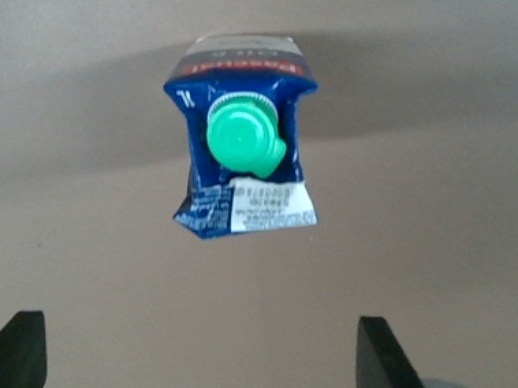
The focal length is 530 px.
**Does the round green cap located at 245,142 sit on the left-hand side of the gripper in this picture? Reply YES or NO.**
NO

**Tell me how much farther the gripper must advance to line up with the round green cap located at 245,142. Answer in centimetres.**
6.2 centimetres

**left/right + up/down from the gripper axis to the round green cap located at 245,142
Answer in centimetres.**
right 1.4 centimetres and up 5.8 centimetres

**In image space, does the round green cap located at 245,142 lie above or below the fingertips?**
above

